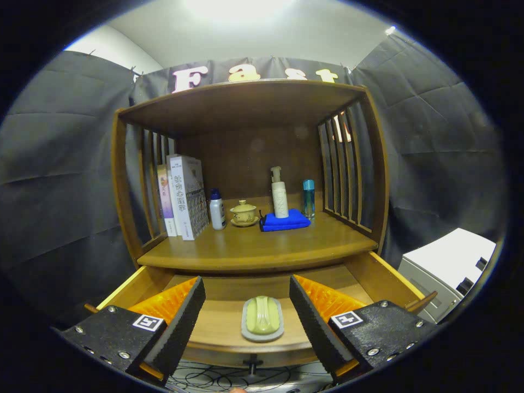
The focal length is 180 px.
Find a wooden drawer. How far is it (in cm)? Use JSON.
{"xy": [359, 274], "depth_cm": 32.5}
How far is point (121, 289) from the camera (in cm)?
24.3
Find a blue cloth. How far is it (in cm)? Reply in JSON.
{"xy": [296, 221], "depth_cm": 47.9}
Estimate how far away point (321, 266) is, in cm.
43.0
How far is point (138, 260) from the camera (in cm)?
33.4
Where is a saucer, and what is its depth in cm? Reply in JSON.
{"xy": [237, 224], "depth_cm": 54.0}
